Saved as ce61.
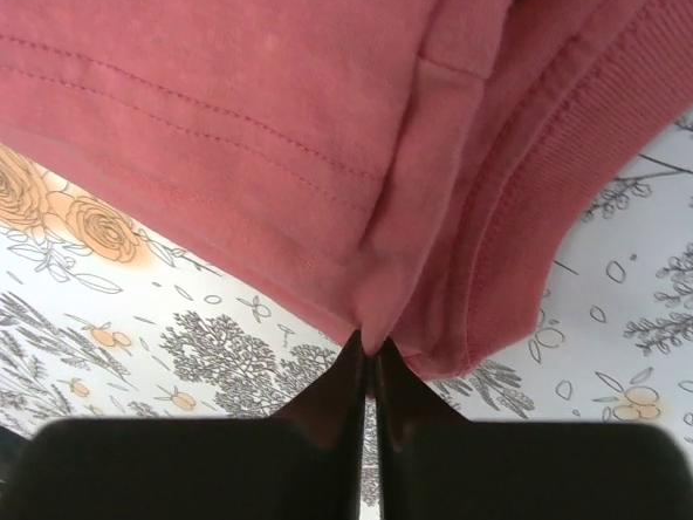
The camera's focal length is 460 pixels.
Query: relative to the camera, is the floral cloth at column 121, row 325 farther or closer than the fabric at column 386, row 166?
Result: farther
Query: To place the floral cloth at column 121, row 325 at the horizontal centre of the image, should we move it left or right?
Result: right
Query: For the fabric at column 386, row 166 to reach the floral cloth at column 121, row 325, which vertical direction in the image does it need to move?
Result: down
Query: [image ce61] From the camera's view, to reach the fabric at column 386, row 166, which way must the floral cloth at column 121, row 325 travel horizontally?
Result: right
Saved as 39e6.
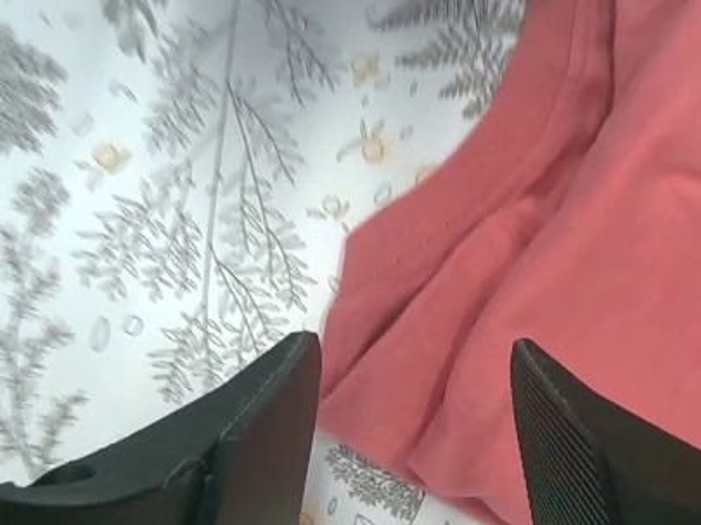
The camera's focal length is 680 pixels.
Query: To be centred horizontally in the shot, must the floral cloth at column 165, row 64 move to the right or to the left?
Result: right
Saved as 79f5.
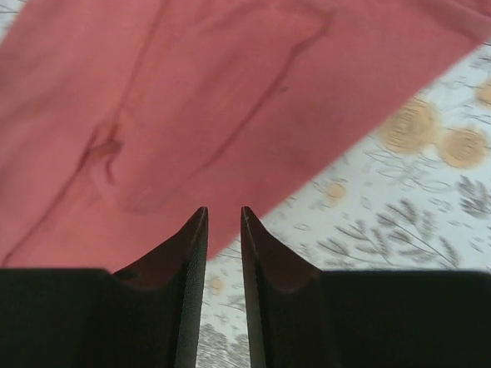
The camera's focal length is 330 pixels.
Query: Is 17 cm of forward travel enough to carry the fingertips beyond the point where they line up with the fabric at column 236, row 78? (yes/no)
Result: yes
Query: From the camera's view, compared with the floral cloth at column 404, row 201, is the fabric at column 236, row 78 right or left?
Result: left
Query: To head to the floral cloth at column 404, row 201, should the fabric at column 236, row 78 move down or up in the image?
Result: down
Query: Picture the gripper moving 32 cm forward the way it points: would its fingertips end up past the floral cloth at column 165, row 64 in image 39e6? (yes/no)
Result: yes
